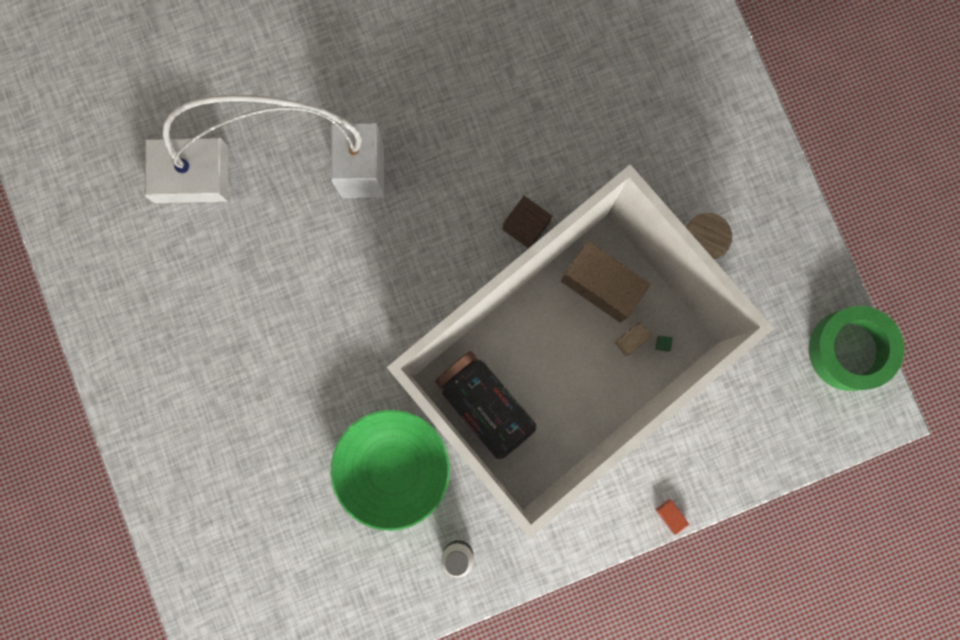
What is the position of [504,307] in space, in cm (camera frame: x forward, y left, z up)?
(141.4, -3.4, 1.8)

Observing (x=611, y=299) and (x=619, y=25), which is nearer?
(x=611, y=299)

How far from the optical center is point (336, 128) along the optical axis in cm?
133.6

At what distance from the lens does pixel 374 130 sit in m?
1.336

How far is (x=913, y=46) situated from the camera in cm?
211.7

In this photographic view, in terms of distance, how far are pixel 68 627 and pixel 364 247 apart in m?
1.115

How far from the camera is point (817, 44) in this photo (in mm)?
2117

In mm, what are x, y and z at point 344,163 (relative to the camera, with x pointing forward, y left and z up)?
(1331, 179, 207)

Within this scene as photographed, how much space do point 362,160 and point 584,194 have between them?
12.70 inches

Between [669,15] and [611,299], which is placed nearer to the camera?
[611,299]

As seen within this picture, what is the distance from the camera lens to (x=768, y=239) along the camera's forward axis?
1.428 meters

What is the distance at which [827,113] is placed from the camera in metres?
2.101

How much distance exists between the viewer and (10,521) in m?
2.012

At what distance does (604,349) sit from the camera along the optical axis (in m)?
1.408

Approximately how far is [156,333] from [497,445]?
505 millimetres

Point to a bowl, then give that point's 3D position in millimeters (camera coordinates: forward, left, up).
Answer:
(390, 470), at (1389, 123, -207)

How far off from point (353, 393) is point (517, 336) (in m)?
0.242

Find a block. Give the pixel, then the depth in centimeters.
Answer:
(672, 516), 136.6 centimeters
